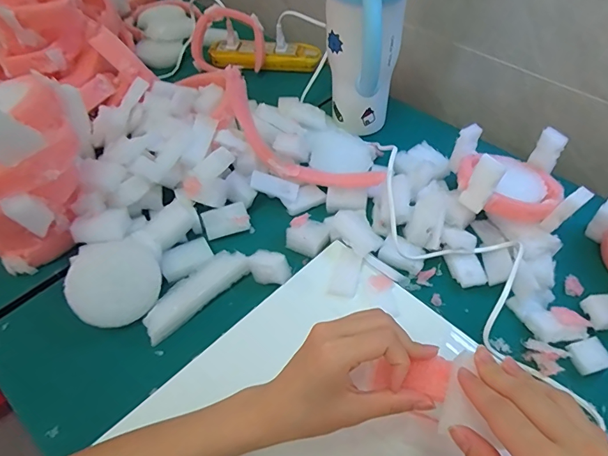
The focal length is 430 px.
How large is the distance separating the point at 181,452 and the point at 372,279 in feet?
0.758

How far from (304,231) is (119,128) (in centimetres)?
28.2

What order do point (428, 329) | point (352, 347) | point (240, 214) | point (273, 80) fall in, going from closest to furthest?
1. point (352, 347)
2. point (428, 329)
3. point (240, 214)
4. point (273, 80)

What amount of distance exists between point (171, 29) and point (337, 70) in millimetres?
368

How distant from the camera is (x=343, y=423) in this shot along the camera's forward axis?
0.266 metres

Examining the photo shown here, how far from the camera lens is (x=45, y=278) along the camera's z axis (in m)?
0.472

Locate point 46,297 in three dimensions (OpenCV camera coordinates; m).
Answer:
(-0.264, 0.072, 0.462)

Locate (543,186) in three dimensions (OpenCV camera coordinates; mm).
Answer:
(269, -46, 460)

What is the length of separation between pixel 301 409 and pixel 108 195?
0.323 m

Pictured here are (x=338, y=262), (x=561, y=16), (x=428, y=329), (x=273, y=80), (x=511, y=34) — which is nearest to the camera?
(x=428, y=329)

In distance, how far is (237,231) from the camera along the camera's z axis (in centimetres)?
48.8

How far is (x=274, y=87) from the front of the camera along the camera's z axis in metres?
0.717

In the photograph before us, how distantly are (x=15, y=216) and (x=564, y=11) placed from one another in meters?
0.667

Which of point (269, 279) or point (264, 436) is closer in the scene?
point (264, 436)

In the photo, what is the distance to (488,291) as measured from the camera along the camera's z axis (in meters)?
0.426

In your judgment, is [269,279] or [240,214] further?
[240,214]

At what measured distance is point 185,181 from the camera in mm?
501

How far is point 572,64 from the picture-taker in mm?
566

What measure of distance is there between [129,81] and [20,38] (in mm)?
121

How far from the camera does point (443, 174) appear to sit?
53.5cm

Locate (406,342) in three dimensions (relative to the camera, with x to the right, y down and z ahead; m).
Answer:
(0.066, 0.074, 0.271)

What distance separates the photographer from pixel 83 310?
1.320 feet

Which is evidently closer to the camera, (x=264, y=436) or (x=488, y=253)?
(x=264, y=436)
